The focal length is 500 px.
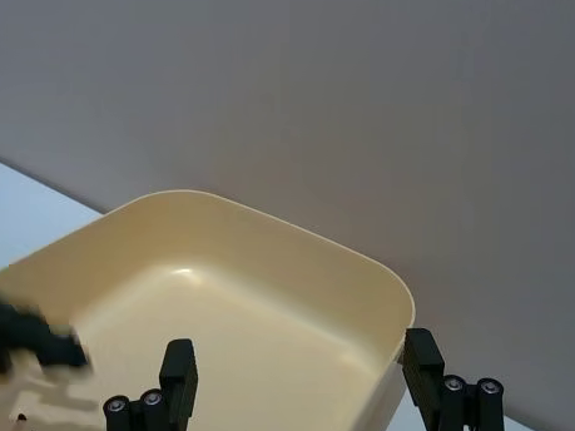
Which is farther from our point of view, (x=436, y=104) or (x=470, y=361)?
(x=470, y=361)

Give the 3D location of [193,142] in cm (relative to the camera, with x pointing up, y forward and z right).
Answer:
(5.9, 40.4, -7.6)

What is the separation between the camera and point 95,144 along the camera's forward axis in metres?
0.485

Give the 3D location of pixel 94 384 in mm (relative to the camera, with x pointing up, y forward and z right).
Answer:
(-120, 344, -138)

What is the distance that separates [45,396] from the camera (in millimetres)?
332

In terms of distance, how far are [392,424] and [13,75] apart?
48.8cm

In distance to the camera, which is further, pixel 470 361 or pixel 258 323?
pixel 258 323

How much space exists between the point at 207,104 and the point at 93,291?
171 millimetres

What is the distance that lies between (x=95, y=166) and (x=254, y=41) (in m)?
0.256

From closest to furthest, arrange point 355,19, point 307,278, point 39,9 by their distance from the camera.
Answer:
point 355,19 < point 307,278 < point 39,9

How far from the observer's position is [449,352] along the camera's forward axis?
13.83 inches

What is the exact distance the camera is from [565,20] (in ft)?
0.733

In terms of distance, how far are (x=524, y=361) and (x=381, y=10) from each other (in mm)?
235

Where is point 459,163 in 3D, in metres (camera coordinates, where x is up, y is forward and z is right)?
(0.029, 0.283, 0.098)

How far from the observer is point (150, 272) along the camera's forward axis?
0.430 metres

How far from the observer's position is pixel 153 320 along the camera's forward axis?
15.65 inches

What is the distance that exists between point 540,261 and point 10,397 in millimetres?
352

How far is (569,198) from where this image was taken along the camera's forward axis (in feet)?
0.839

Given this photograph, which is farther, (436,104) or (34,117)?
(34,117)

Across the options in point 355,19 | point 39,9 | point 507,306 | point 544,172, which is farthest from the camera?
point 39,9

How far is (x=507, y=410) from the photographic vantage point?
34.3 centimetres

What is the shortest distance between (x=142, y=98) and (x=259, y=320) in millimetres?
208

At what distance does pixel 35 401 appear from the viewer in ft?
1.079
